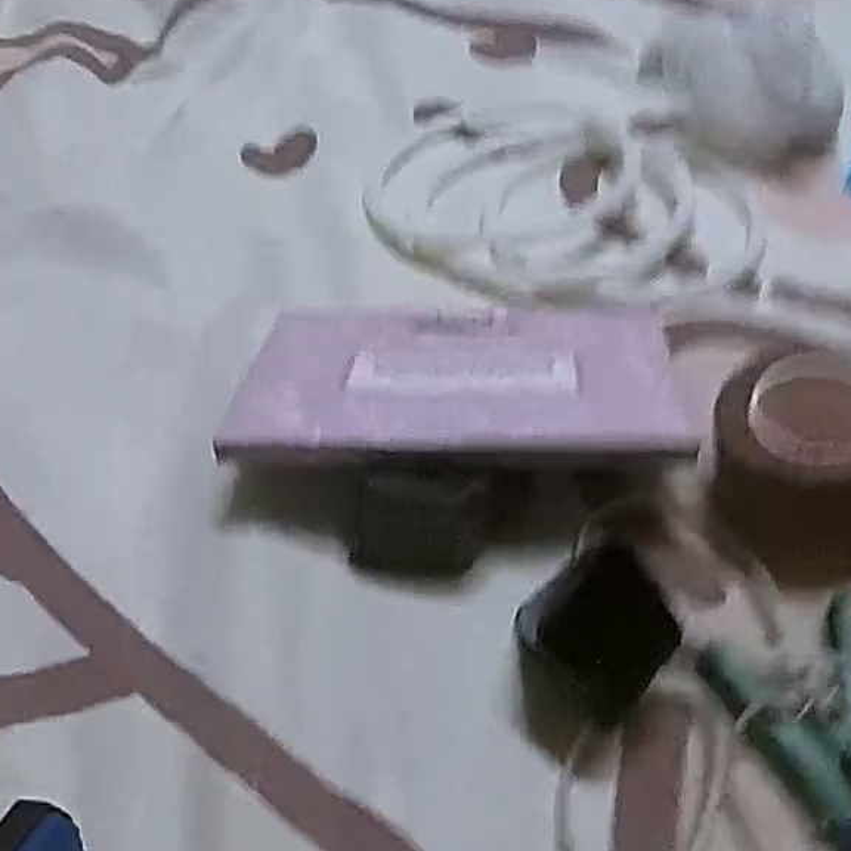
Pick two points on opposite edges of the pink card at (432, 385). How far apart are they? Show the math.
Actual size ≈ 9.4 cm
Edge pixels: (235, 385), (684, 385)
Size in the image = 684 - 235 = 449 px
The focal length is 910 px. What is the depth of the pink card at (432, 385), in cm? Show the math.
Depth = focal length · actual size / size in the image = 910 · 9.4 / 449 = 19.1 cm
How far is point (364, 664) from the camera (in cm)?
17.1
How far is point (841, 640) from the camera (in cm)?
16.0
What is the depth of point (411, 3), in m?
0.318
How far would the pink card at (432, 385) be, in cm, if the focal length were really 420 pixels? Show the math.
Depth = focal length · actual size / size in the image = 420 · 9.4 / 449 = 8.8 cm
